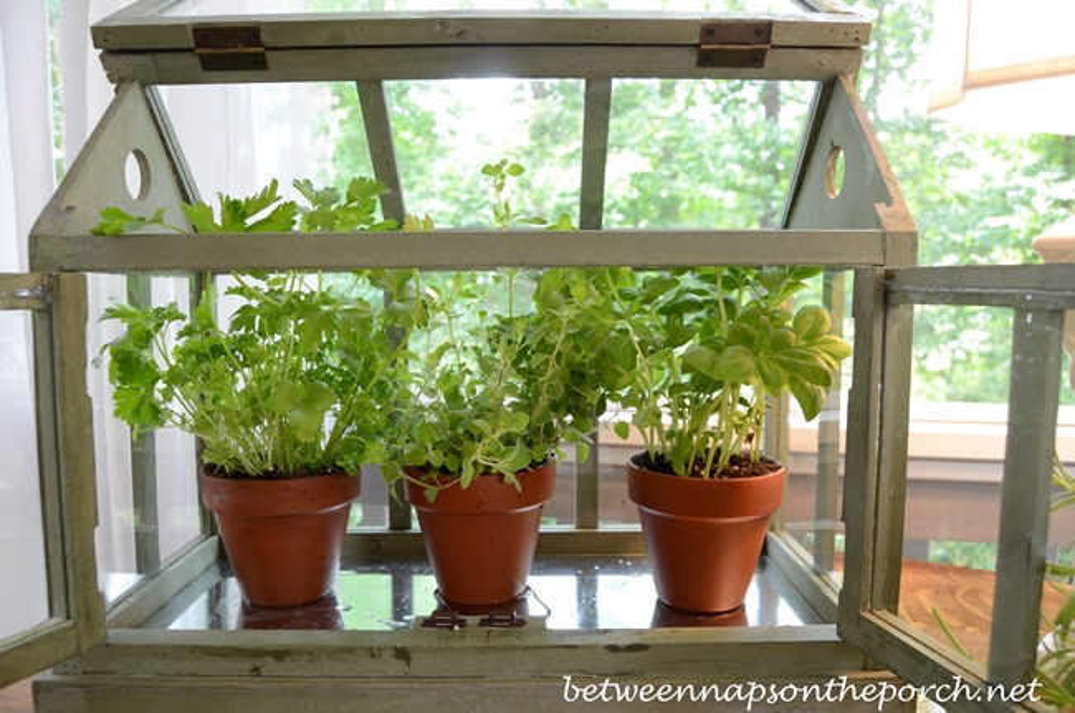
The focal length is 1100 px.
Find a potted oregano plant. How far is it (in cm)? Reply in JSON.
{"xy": [495, 412], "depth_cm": 74.7}
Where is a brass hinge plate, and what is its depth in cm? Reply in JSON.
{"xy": [735, 43], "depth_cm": 76.8}
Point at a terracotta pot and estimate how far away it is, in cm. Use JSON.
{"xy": [281, 533], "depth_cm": 73.5}
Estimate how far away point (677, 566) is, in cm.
74.6
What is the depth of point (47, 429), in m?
0.630
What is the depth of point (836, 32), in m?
0.769
